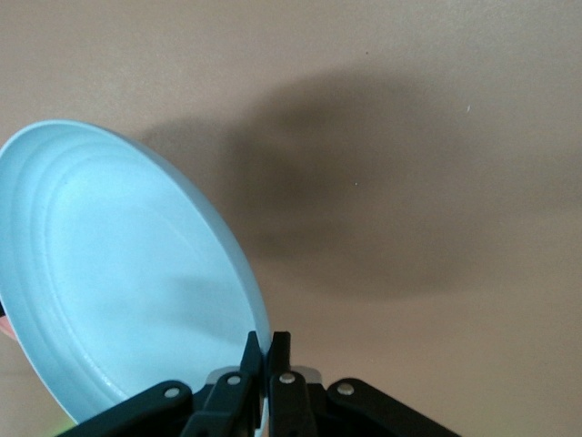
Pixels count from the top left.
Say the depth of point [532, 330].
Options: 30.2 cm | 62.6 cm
30.2 cm

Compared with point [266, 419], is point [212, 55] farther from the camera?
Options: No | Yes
Yes

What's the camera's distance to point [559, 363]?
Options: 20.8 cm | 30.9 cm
30.9 cm

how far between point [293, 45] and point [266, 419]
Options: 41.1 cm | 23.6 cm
23.6 cm

